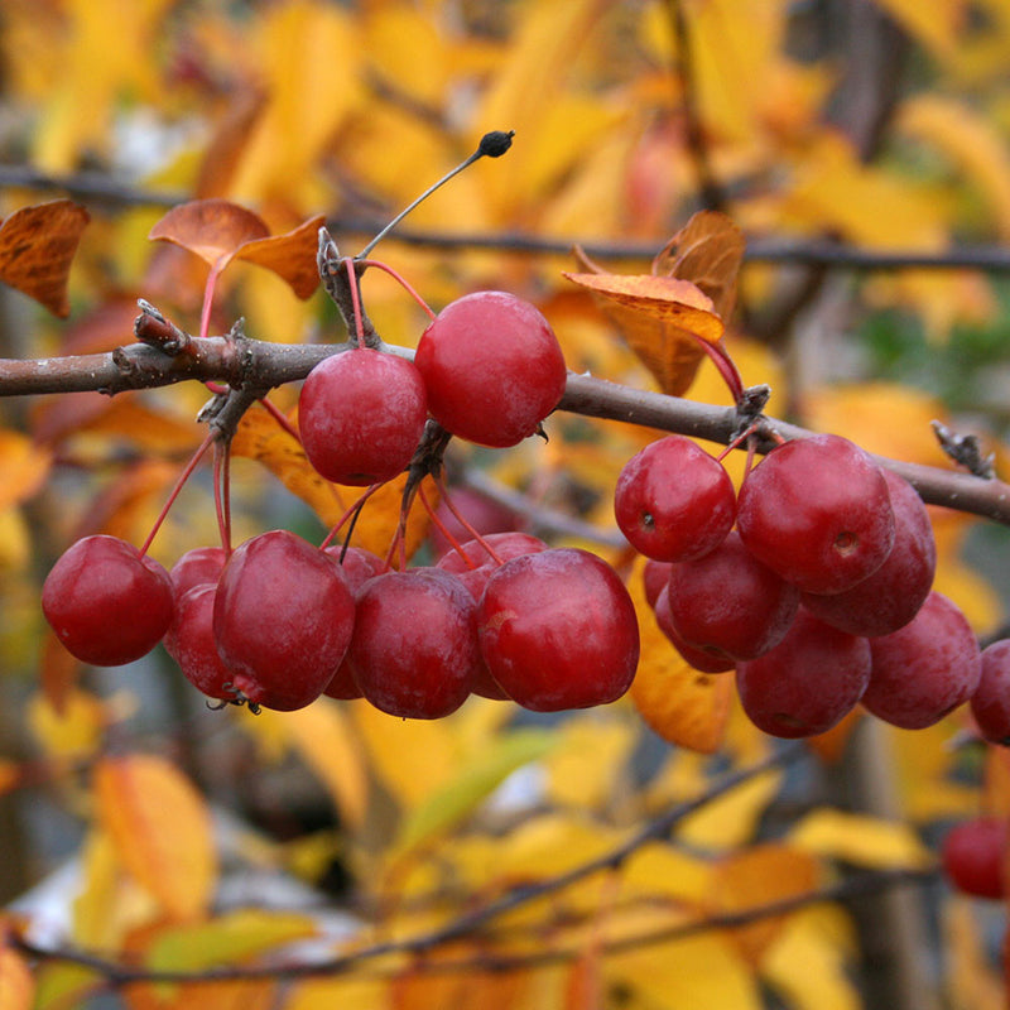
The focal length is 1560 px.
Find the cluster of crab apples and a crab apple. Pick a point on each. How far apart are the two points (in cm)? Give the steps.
Cluster of crab apples: pixel (355, 595), depth ≈ 21.3 cm
Crab apple: pixel (282, 620), depth ≈ 19.6 cm
Offset across the image ≈ 0.8 cm
Depth offset = 21.3 - 19.6 = 1.7 cm
Distance = sqrt(offset across the image^2 + depth offset^2) = sqrt(0.8^2 + 1.7^2) = 1.9 cm
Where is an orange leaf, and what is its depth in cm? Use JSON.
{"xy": [676, 687], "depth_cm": 24.9}
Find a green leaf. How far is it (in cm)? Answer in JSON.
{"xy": [472, 785], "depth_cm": 35.7}
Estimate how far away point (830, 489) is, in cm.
19.7
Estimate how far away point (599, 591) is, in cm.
20.5
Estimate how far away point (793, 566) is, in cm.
19.9
